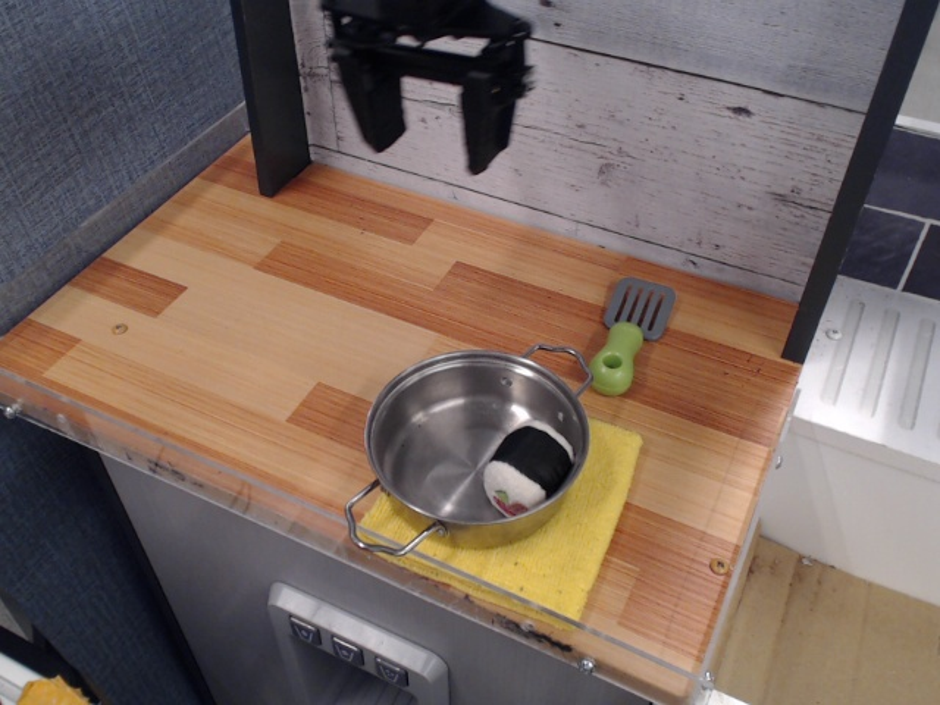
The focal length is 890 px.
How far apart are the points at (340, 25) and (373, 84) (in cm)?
2.9
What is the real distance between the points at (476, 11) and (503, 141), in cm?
6.2
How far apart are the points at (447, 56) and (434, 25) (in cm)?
2.2
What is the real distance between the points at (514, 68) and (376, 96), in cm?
7.5
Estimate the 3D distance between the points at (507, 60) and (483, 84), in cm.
1.7
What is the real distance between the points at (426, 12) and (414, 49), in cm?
3.3
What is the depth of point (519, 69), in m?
0.368
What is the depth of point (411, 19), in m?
0.366
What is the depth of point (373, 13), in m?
0.380
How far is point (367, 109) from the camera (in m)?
0.409
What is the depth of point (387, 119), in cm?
42.4
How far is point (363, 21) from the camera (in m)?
0.381
